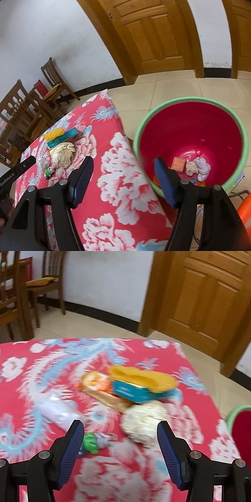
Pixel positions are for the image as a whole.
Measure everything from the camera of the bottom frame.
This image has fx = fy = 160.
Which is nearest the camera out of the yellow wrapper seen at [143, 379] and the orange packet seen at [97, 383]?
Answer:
It looks like the yellow wrapper is nearer.
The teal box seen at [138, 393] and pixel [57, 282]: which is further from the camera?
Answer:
Pixel [57, 282] is deeper.
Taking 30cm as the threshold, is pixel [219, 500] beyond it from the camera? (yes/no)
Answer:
No.
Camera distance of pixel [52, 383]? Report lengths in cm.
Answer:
Around 25.6cm.
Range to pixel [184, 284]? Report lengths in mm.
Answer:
It's about 1209mm away.
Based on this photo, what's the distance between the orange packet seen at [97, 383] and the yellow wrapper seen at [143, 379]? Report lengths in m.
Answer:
About 0.085m apart.
